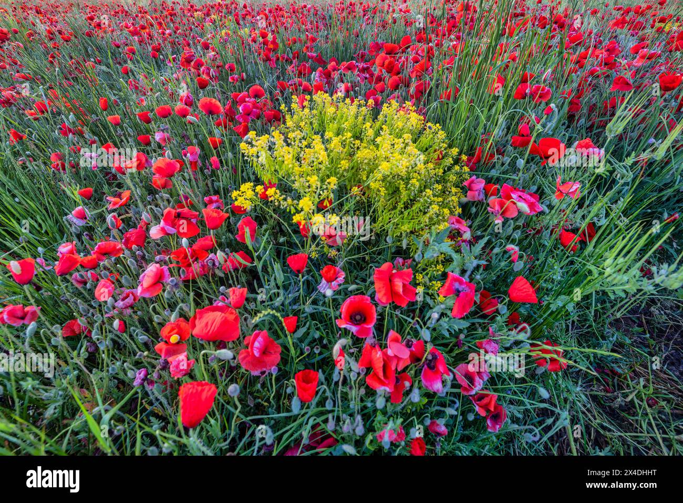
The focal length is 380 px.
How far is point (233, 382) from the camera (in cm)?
62.4
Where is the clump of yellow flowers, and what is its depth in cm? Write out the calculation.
Location: (359, 163)
Opposite edges: (241, 144), (465, 179)
Apparent size = sqrt((465 - 241)^2 + (179 - 144)^2) = 227 px
True size: about 44.2 cm
Distance = focal length * true size / apparent size = 380 * 44.2 / 227 = 74.0 cm
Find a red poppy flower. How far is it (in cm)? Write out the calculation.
Location: (216, 323)
Opposite edges: (190, 323), (239, 323)
Apparent size = 239 - 190 = 49 px
True size: about 6.3 cm
Distance = focal length * true size / apparent size = 380 * 6.3 / 49 = 48.9 cm
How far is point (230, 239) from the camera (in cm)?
78.6
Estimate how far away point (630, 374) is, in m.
0.724
